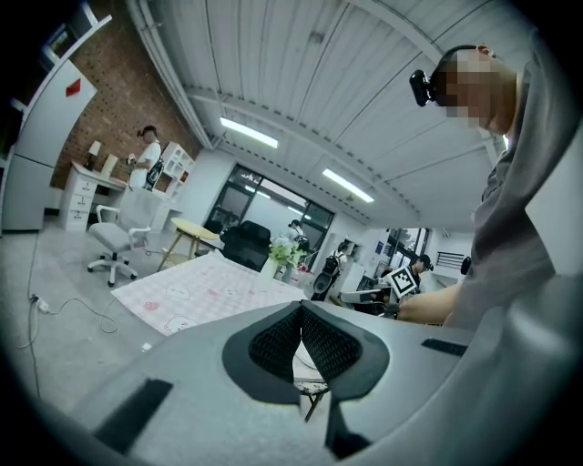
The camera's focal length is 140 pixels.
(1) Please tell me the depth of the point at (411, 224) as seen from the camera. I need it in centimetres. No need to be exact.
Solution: 293 centimetres
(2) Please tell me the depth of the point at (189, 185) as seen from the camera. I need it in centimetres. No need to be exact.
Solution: 318 centimetres
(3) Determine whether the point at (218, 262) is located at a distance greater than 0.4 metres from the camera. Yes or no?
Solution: yes
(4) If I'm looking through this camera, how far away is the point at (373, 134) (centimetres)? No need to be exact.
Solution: 156 centimetres
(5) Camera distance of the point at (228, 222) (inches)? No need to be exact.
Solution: 149 inches
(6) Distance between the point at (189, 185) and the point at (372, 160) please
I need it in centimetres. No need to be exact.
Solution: 442 centimetres
